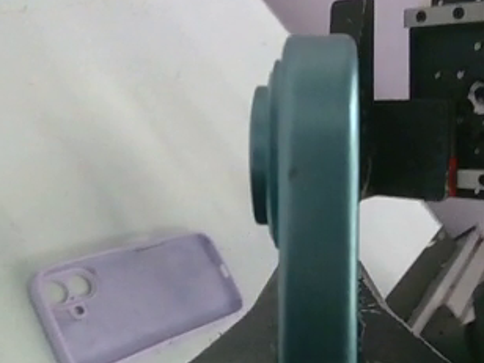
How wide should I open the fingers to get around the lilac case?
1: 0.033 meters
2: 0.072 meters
2
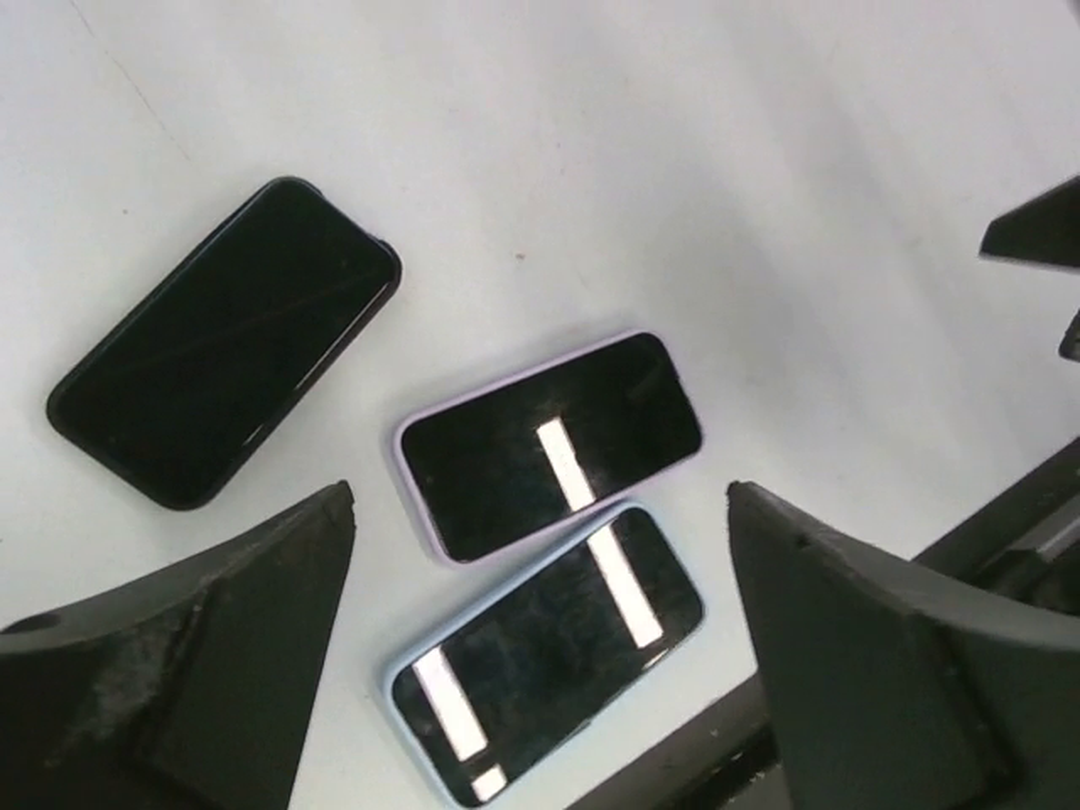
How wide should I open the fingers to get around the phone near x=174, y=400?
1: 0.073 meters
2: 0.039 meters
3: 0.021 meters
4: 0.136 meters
1
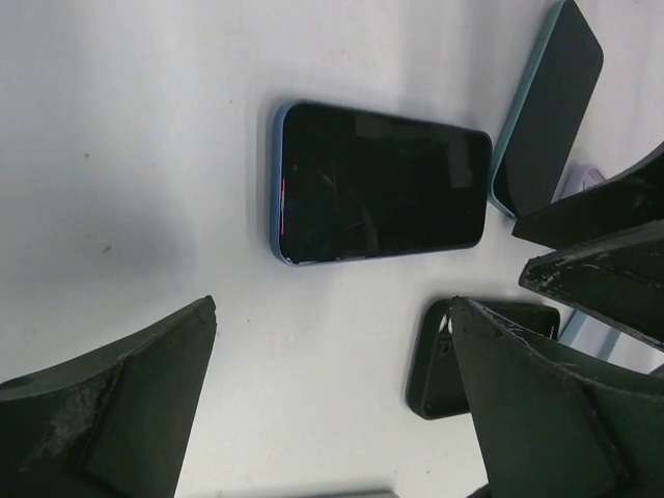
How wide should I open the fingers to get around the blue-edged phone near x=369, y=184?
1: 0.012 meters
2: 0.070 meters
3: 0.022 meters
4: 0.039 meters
2
